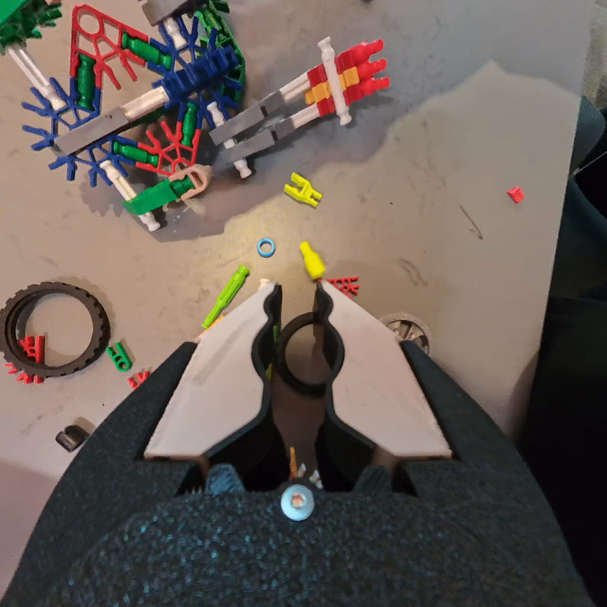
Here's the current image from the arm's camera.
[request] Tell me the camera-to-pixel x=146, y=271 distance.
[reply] 15.0 cm.
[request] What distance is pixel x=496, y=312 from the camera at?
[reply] 17.1 cm.
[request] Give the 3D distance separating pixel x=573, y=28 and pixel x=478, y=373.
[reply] 22.3 cm.
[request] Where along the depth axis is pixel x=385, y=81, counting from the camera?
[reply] 13.0 cm.
